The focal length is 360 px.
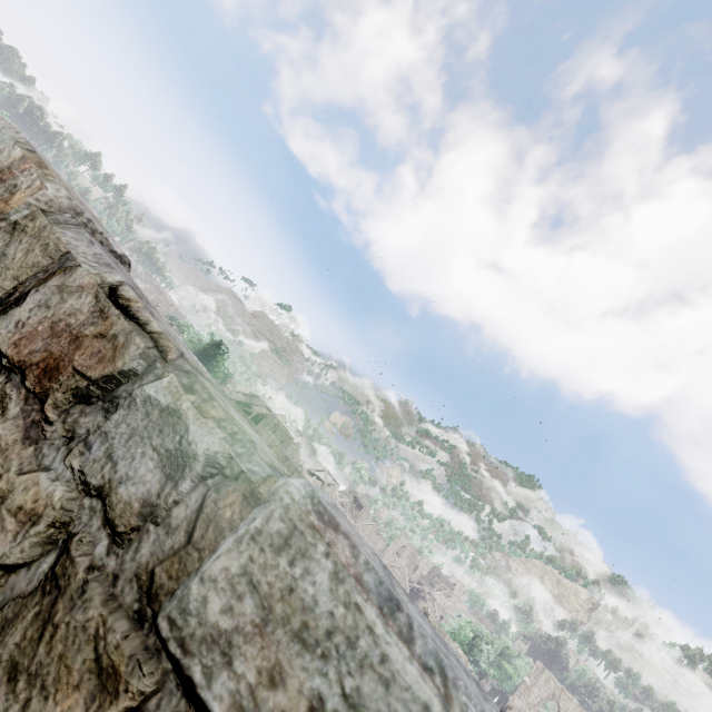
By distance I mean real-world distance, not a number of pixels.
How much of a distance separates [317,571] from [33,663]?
0.60 m

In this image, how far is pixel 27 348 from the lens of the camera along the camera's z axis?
106 cm

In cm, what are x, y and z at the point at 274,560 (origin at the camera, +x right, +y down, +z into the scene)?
(-17, 42, 73)

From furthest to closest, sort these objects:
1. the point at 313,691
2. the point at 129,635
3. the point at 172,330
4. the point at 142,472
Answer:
the point at 172,330 → the point at 142,472 → the point at 129,635 → the point at 313,691

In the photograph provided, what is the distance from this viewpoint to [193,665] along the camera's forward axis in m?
0.66

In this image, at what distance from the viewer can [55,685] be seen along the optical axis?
70 cm

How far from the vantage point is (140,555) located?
2.58 feet

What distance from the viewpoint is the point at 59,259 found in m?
1.21

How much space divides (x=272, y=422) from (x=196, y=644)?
181 feet

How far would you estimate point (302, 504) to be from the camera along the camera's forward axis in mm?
776

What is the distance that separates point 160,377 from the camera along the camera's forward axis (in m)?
0.98

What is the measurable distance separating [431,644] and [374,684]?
0.41ft

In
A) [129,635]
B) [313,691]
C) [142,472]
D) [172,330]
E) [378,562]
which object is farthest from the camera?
[172,330]

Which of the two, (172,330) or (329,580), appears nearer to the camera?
(329,580)

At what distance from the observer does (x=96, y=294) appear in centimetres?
113

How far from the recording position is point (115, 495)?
2.79 feet

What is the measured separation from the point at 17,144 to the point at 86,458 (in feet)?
4.94

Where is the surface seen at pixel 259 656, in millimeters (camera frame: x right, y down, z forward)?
(-179, 558, 661)

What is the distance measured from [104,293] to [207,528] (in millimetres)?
821

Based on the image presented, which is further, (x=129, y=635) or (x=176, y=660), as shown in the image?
(x=129, y=635)

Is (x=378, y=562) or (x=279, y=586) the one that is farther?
(x=378, y=562)

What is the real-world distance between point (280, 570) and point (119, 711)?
382 mm

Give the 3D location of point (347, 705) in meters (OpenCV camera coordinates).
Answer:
(-0.01, 0.61, 0.62)
